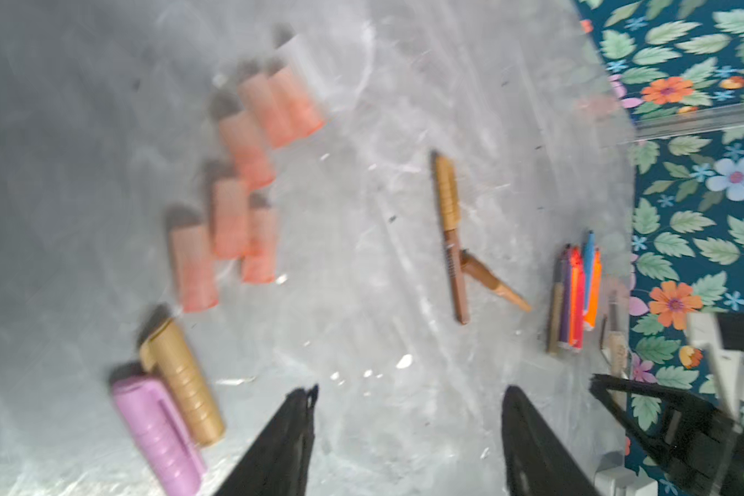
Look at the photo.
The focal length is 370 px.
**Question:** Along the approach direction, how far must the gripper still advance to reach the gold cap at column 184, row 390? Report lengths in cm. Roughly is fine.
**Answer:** Roughly 5cm ahead of the tips.

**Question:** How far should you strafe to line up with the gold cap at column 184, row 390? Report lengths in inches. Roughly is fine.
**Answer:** Just about 4in to the left.

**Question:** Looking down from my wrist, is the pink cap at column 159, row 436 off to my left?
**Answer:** yep

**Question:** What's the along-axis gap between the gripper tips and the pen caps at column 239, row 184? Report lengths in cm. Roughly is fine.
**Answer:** It's 11cm.

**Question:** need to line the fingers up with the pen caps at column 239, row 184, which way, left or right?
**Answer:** Looks like left.

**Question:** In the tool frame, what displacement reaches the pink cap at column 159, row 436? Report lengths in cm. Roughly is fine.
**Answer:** You'd move 10cm to the left, 6cm down and 4cm forward.

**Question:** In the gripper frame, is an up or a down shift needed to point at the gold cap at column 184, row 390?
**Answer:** For pointing at the gold cap at column 184, row 390, the required vertical shift in the gripper's frame is down.

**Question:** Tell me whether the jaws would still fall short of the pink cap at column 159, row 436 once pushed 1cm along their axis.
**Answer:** yep

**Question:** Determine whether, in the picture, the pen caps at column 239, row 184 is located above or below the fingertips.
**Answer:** In the picture, the pen caps at column 239, row 184 is above the fingertips.

